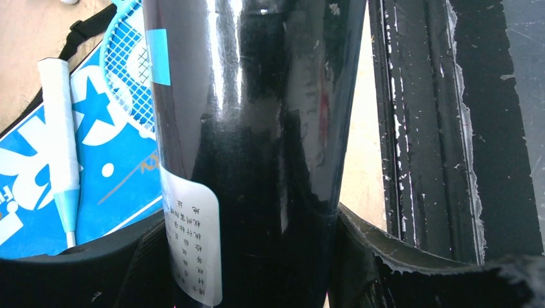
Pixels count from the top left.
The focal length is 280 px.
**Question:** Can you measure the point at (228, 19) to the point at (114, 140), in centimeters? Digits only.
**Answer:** 31.6

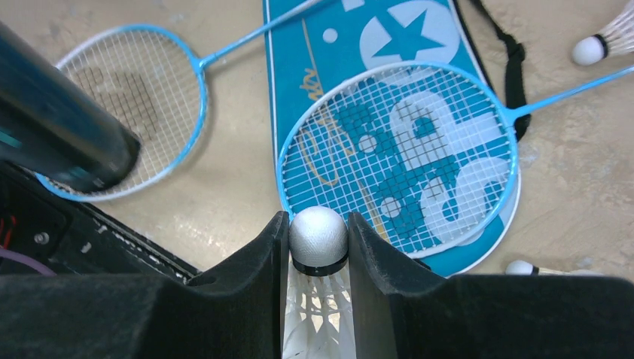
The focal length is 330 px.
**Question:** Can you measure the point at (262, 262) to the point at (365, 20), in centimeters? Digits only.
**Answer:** 34.3

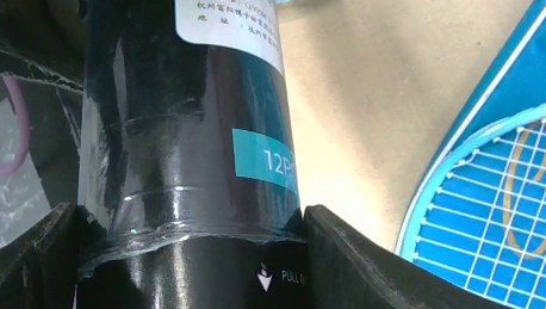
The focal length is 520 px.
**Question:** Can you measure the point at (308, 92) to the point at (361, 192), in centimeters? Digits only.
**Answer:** 6.8

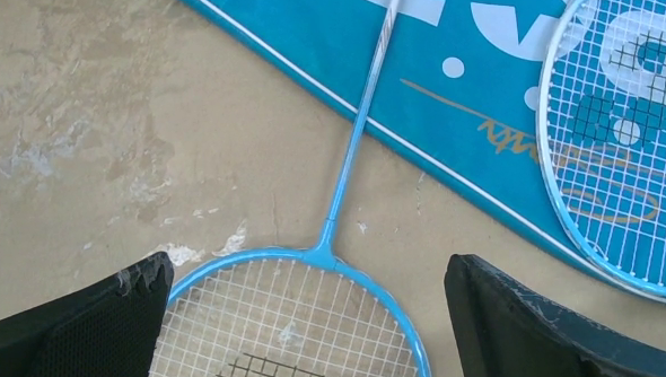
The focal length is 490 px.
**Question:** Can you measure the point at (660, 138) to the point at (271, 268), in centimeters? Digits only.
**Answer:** 27.8

